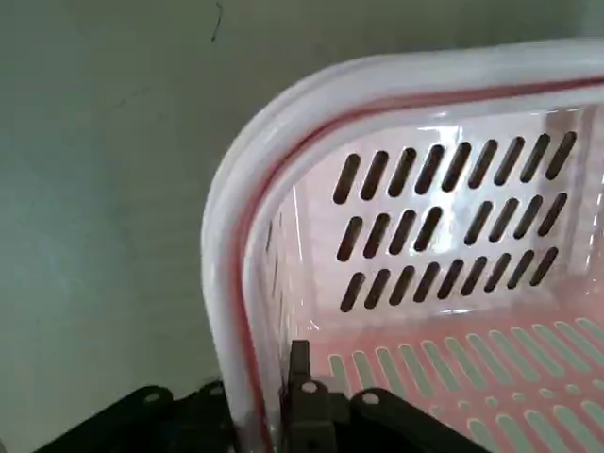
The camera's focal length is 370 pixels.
How far does the point at (589, 235) sit from the point at (408, 387)? Give it in mm. Reply in plain English.
Answer:
About 174 mm.
How far does the point at (558, 208) sit from the point at (122, 335)? Give it in mm. Reply in plain English.
Answer:
About 331 mm.
How far does the point at (382, 394) sit from the point at (129, 247)? Give it in mm. Reply in plain English.
Answer:
About 207 mm.
The point at (536, 69) is how far from the camera? Give it in mm. Reply in plain English.
Answer:
It's 79 mm away.
Please report the distance between the lens and the point at (589, 235). Give it in mm. Reply in plain English.
Answer:
About 262 mm.
